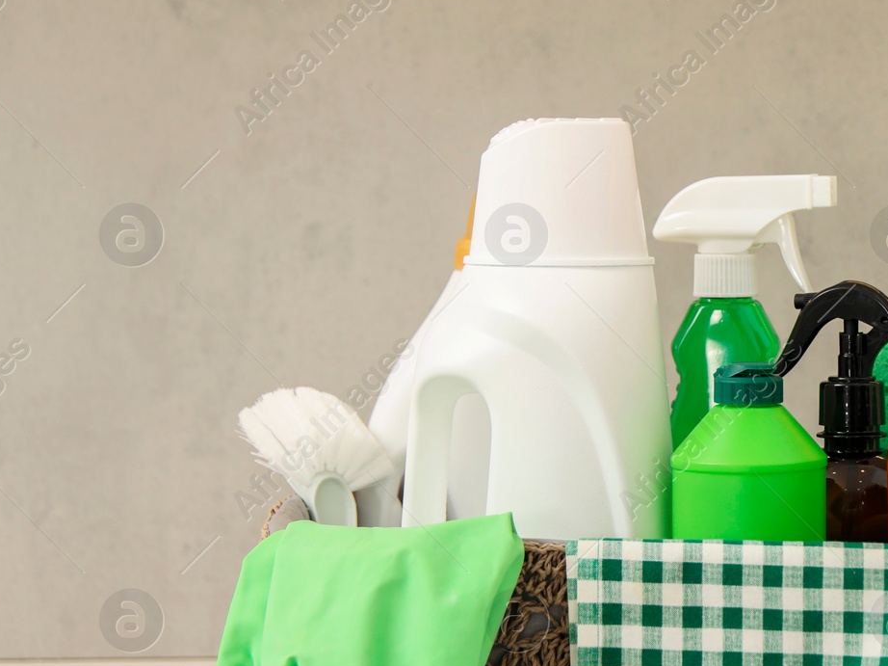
Side to side, the width of the dark brown bottle with black cap located at 848,405 is about 4.9 centimetres.
Width-wise, the green pump bottle located at 732,274 comes in at 8.1 centimetres.
Side to side, the width of the white detergent bottle located at 550,346 is about 10.8 centimetres.
